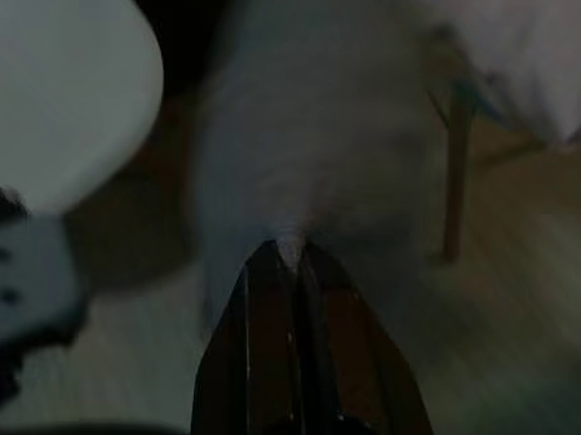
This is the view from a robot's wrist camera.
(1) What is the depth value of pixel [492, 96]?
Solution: 43.6 cm
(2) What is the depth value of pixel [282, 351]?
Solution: 7.6 cm
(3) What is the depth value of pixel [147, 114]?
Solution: 59.9 cm
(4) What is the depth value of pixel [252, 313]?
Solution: 8.1 cm
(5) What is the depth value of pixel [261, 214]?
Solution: 11.6 cm
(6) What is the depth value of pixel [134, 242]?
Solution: 91.3 cm
